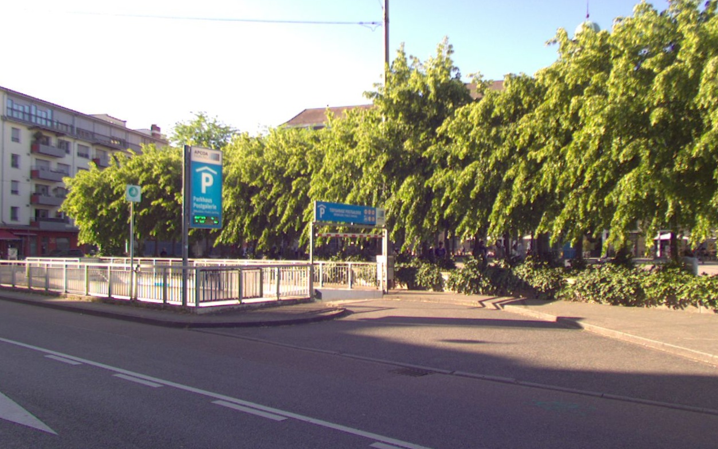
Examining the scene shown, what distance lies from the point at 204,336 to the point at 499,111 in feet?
34.0

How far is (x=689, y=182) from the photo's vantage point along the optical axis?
518 inches

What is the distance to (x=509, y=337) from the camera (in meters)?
10.5

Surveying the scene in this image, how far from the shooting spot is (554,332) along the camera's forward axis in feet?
36.1

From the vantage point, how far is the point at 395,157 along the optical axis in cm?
1976

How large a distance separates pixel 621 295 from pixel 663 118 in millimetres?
4192

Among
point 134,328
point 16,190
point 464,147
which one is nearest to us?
point 134,328

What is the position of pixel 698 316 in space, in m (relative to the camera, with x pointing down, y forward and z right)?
(1.92, 12.56, 7.24)

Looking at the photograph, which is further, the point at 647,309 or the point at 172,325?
the point at 647,309

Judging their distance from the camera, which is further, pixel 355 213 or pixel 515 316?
pixel 355 213

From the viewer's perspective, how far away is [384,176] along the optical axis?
64.9ft

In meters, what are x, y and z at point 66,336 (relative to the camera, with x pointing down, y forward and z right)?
(2.00, 10.22, -5.38)

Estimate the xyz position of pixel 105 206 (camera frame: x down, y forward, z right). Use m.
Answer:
(-1.07, 33.73, -15.25)

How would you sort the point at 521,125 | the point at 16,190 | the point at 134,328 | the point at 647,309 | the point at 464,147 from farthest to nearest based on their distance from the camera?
1. the point at 16,190
2. the point at 464,147
3. the point at 521,125
4. the point at 647,309
5. the point at 134,328

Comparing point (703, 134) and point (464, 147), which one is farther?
point (464, 147)

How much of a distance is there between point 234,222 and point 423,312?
16622mm

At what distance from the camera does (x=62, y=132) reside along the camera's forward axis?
222 ft

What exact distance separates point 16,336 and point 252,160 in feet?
68.6

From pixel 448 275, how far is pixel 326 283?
7.35m

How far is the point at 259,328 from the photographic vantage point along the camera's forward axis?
1185cm

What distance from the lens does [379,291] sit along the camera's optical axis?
21313mm

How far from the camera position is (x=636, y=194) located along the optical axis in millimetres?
13453

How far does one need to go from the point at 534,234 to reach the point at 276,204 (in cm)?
1344
